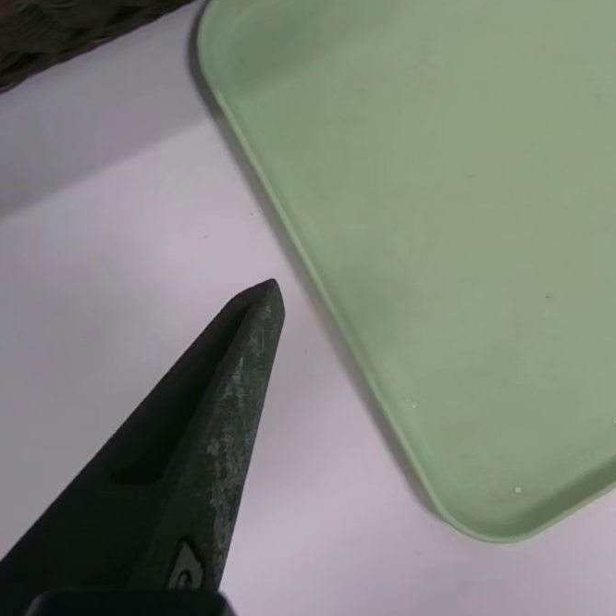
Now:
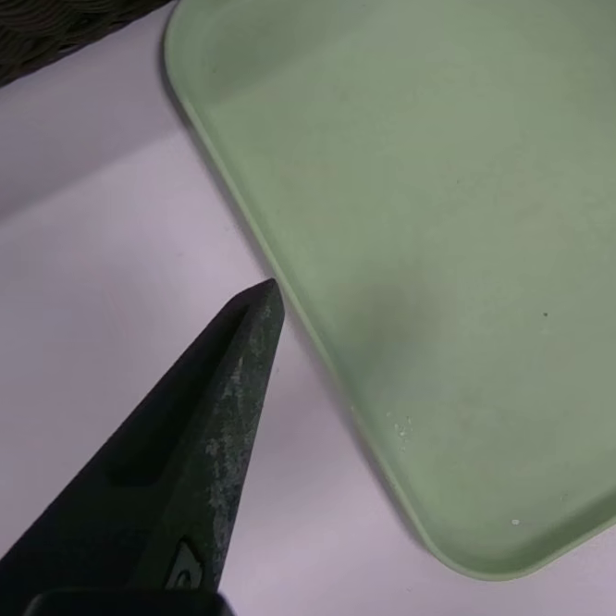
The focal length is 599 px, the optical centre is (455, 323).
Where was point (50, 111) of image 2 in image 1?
[84, 98]
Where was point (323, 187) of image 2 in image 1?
[343, 176]
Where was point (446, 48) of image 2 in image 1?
[459, 49]
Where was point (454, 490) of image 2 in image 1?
[462, 460]
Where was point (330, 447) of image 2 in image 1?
[347, 419]
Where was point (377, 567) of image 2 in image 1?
[390, 531]
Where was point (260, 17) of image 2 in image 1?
[286, 15]
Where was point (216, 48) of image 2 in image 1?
[245, 43]
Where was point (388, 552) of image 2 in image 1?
[400, 517]
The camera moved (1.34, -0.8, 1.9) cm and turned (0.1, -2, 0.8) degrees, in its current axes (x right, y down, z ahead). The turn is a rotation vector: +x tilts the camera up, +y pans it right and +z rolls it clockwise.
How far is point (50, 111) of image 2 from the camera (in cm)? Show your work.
Same point in image 1: (84, 98)
Lens distortion: too large to triangulate
Estimated depth ≈ 24.3 cm
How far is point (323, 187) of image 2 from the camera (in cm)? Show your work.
Same point in image 1: (343, 176)
Lens distortion: small
Without the rotation = (343, 176) rotated by (-0.1, 2, -0.8) degrees = (363, 179)
Parallax in x = 363 − 323 = 40 px
Pixels from centre = 363 − 455 = -92 px
Depth = (focal length × move right − pixels from centre × move ahead) / parallax = (599 × 1.34 − (-92) × 1.9) / 40 = (802.66 − (-174.8)) / 40 = 977.46 / 40 = 24.4 cm
